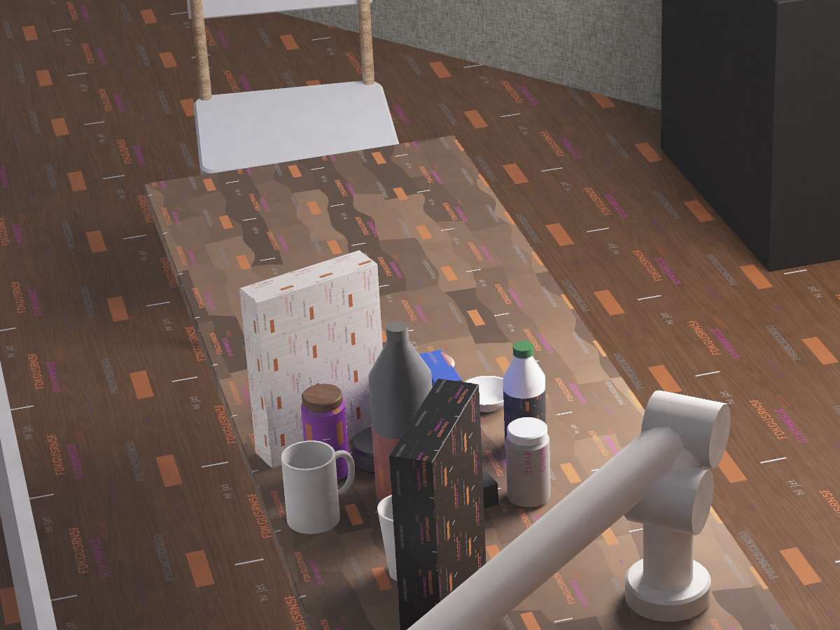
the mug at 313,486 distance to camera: 315cm
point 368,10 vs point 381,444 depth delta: 198cm
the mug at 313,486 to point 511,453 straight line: 29cm
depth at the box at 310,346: 329cm
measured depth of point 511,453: 318cm
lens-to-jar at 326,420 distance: 324cm
